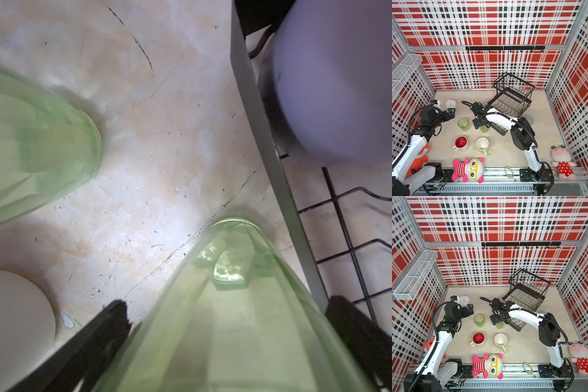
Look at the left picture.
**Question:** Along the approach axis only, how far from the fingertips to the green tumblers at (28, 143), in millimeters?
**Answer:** 31 mm

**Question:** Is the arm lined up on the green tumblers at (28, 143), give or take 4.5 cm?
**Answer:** no

